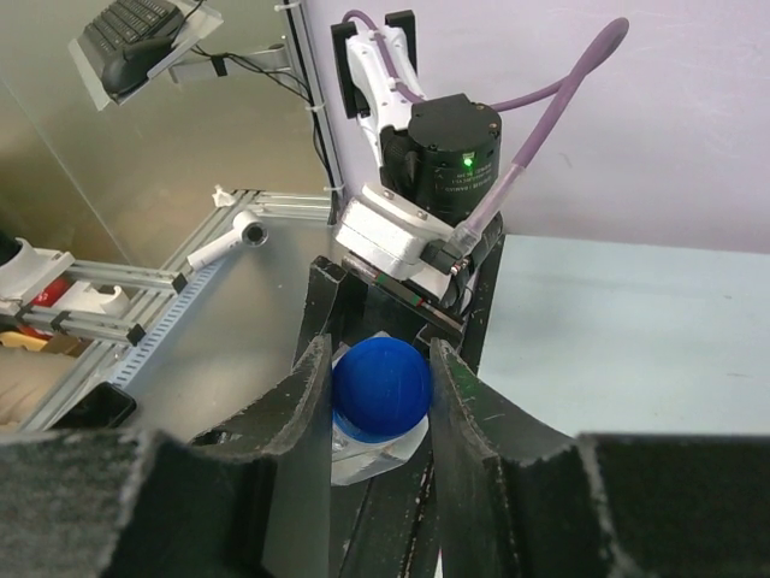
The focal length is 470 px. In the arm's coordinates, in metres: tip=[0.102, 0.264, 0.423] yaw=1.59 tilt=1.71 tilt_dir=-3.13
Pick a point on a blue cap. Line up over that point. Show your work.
Blue cap: at (380, 384)
Going straight down, the gripper lands: below the picture
Offset right in the picture ≈ 0.000 m
Offset up in the picture ≈ -0.022 m (as if seen from straight overhead; perspective puts the point's pixel above the landing spot)
Picture right, in the arm's axes = (cos(yaw), sin(yaw)) = (cos(1.59), sin(1.59)) = (-0.019, 1.000)
Picture up, in the arm's axes = (-sin(yaw), cos(yaw)) = (-1.000, -0.019)
Move = offset right × picture right + offset up × picture up = 0.000 × (-0.019, 1.000) + (-0.022) × (-1.000, -0.019) = (0.022, 0.000) m
Goal = tip + move = (0.102, 0.264) + (0.022, 0.000) = (0.124, 0.264) m
Distance to move = √(0.022² + 0.000²) = 0.022 m
Lined up to begin with (within 0.02 m)? 0.022 ≥ 0.02, so no
